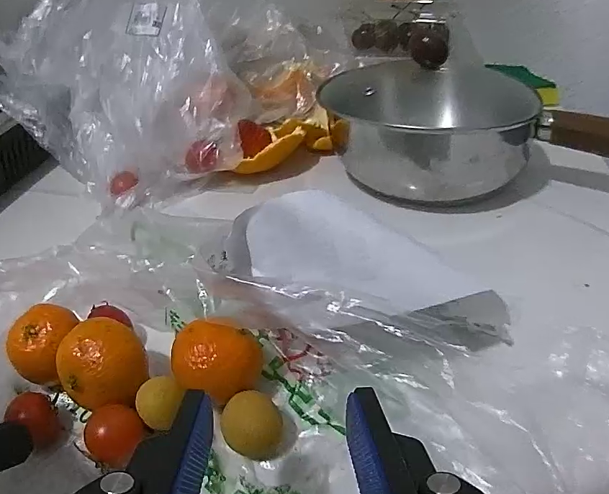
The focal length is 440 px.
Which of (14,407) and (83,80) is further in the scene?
(83,80)

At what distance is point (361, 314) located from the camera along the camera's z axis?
0.508 feet

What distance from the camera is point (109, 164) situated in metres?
0.343

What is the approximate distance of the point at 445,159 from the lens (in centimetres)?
26.4

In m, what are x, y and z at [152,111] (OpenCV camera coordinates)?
(-0.118, -0.109, 0.325)

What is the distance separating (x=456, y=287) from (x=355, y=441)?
7.6cm

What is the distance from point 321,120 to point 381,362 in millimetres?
270

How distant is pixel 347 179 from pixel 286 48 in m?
0.159

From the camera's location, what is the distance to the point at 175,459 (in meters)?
0.082

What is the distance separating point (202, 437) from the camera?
0.323 feet

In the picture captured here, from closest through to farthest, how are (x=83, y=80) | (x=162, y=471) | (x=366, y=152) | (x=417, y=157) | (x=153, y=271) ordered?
(x=162, y=471) → (x=153, y=271) → (x=417, y=157) → (x=366, y=152) → (x=83, y=80)

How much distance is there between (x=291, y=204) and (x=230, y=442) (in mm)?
97

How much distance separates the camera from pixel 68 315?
203 mm

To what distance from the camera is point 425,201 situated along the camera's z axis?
0.948ft

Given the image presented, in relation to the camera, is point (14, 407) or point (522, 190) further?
point (522, 190)

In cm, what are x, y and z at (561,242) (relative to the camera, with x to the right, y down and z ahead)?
(16.5, -0.6, 25.1)

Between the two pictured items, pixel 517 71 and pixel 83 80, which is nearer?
pixel 83 80

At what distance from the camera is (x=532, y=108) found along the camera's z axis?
262mm

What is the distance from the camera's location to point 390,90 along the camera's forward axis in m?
0.306

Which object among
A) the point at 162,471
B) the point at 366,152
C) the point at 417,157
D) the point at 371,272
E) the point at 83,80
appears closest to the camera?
the point at 162,471

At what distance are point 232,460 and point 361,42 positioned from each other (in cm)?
41.9

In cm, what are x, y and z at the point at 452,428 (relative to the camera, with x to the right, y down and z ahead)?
(5.8, 6.9, 15.3)

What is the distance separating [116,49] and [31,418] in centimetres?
29.1
